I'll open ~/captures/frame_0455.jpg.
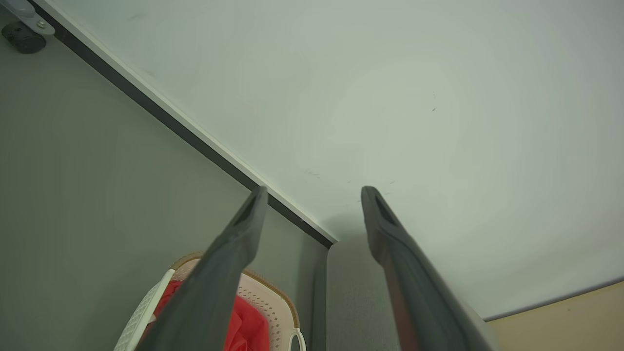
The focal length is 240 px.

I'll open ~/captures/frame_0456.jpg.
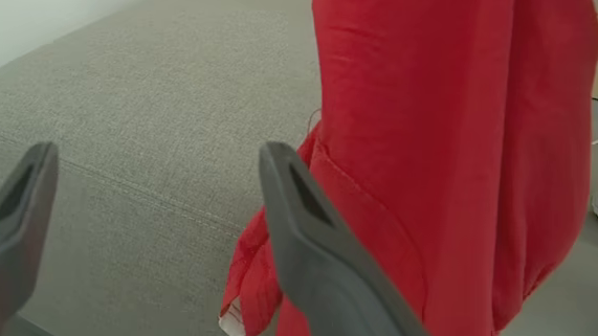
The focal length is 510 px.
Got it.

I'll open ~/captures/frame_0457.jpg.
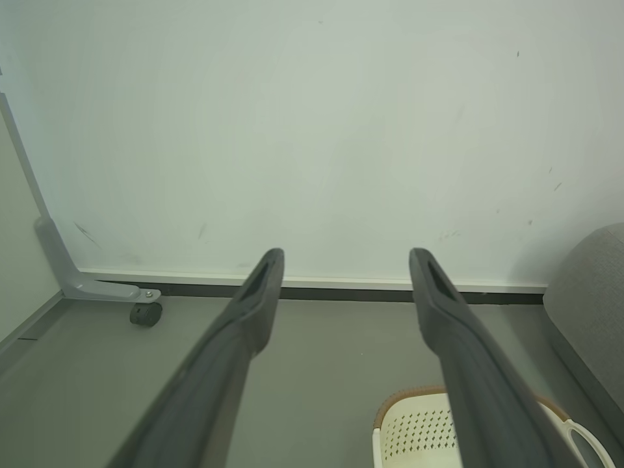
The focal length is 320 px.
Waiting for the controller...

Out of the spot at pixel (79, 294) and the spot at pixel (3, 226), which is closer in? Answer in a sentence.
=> Out of the spot at pixel (79, 294) and the spot at pixel (3, 226), closest to the camera is the spot at pixel (3, 226).
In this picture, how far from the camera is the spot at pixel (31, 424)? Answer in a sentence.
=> The spot at pixel (31, 424) sits 0.525 m from the camera.
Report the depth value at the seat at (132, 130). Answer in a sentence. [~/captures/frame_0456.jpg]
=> The seat at (132, 130) sits 0.444 m from the camera.
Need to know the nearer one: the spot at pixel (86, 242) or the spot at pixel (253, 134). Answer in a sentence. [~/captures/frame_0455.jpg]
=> Of the spot at pixel (86, 242) and the spot at pixel (253, 134), the shallower in depth is the spot at pixel (86, 242).
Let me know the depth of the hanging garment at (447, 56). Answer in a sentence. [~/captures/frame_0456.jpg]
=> Measured from the camera, the hanging garment at (447, 56) is 0.239 m away.
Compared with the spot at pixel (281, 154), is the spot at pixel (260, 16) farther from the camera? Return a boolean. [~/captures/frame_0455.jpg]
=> false
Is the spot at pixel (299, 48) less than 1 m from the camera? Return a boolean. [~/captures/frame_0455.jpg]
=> true
